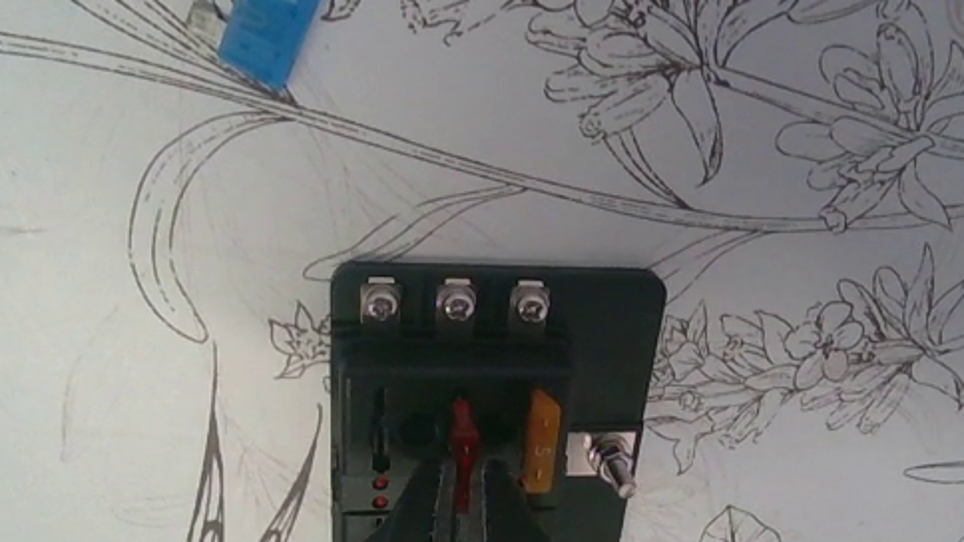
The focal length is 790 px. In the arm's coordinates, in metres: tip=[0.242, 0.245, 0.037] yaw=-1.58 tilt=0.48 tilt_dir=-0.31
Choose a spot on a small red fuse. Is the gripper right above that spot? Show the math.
Small red fuse: at (465, 435)
Spot straight below the gripper: (434, 448)
Offset right in the image ≈ 0.005 m
Offset up in the image ≈ 0.006 m
Image right, in the arm's axes = (cos(yaw), sin(yaw)) = (cos(-1.58), sin(-1.58)) = (-0.009, -1.000)
Image up, in the arm's axes = (-sin(yaw), cos(yaw)) = (1.000, -0.009)
Move = offset right × image right + offset up × image up = 0.005 × (-0.009, -1.000) + 0.006 × (1.000, -0.009) = (0.006, -0.005) m
New position = tip + move = (0.242, 0.245) + (0.006, -0.005) = (0.248, 0.240) m
Distance to move = √(0.006² + (-0.005)²) = 0.008 m
Lined up (within 0.02 m)? 0.008 < 0.02, so yes
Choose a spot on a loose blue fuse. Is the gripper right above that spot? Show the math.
Loose blue fuse: at (265, 20)
Spot straight below the gripper: (434, 448)
Offset right in the image ≈ -0.027 m
Offset up in the image ≈ 0.080 m
Image right, in the arm's axes = (cos(yaw), sin(yaw)) = (cos(-1.58), sin(-1.58)) = (-0.009, -1.000)
Image up, in the arm's axes = (-sin(yaw), cos(yaw)) = (1.000, -0.009)
Move = offset right × image right + offset up × image up = -0.027 × (-0.009, -1.000) + 0.080 × (1.000, -0.009) = (0.080, 0.026) m
New position = tip + move = (0.242, 0.245) + (0.080, 0.026) = (0.322, 0.271) m
Distance to move = √(0.080² + 0.026²) = 0.084 m
Lined up (within 0.02 m)? 0.084 ≥ 0.02, so no
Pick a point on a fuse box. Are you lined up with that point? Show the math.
Fuse box: at (626, 329)
Spot straight below the gripper: (434, 448)
Offset right in the image ≈ 0.043 m
Offset up in the image ≈ 0.018 m
Image right, in the arm's axes = (cos(yaw), sin(yaw)) = (cos(-1.58), sin(-1.58)) = (-0.009, -1.000)
Image up, in the arm's axes = (-sin(yaw), cos(yaw)) = (1.000, -0.009)
Move = offset right × image right + offset up × image up = 0.043 × (-0.009, -1.000) + 0.018 × (1.000, -0.009) = (0.018, -0.043) m
New position = tip + move = (0.242, 0.245) + (0.018, -0.043) = (0.260, 0.202) m
Distance to move = √(0.018² + (-0.043)²) = 0.047 m
Lined up (within 0.02 m)? 0.047 ≥ 0.02, so no
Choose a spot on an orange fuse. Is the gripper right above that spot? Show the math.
Orange fuse: at (542, 443)
Spot straight below the gripper: (434, 448)
Offset right in the image ≈ 0.021 m
Offset up in the image ≈ 0.002 m
Image right, in the arm's axes = (cos(yaw), sin(yaw)) = (cos(-1.58), sin(-1.58)) = (-0.009, -1.000)
Image up, in the arm's axes = (-sin(yaw), cos(yaw)) = (1.000, -0.009)
Move = offset right × image right + offset up × image up = 0.021 × (-0.009, -1.000) + 0.002 × (1.000, -0.009) = (0.002, -0.021) m
New position = tip + move = (0.242, 0.245) + (0.002, -0.021) = (0.244, 0.224) m
Distance to move = √(0.002² + (-0.021)²) = 0.021 m
Lined up (within 0.02 m)? 0.021 ≥ 0.02, so no
